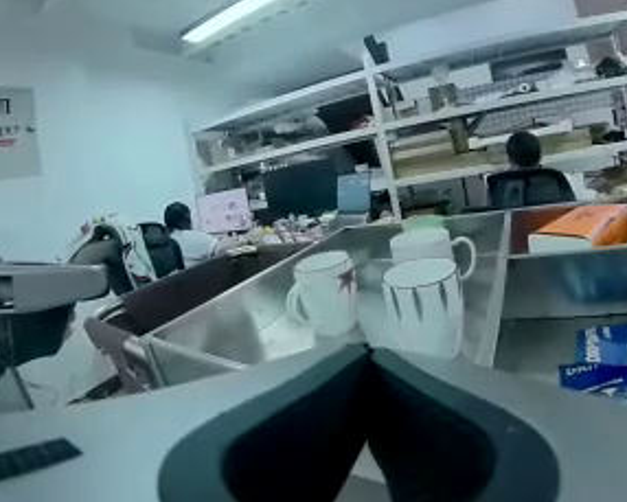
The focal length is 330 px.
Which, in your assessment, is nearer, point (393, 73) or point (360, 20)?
point (393, 73)

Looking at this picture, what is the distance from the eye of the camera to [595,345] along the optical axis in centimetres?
23.2

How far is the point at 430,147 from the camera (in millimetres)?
2054

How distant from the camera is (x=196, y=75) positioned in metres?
3.265

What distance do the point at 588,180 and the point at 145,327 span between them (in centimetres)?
268.7

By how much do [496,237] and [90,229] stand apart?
150.4cm

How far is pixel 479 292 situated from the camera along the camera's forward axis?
0.443 meters

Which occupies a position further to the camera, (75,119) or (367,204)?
(75,119)

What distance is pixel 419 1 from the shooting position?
224.2 centimetres

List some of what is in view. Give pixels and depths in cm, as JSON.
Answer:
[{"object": "mugs", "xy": [422, 307], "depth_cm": 29.6}]

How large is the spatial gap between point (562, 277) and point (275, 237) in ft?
6.650

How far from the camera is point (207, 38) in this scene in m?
2.894

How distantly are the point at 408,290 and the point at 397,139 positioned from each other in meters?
2.180

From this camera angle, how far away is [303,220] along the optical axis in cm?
229.7

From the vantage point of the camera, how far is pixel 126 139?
8.450 feet

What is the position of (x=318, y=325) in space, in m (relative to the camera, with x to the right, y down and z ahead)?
(0.006, 0.097, 0.435)

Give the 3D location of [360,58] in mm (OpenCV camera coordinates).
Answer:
(529, -2377, 3594)

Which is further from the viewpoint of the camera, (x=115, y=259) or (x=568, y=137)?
(x=568, y=137)
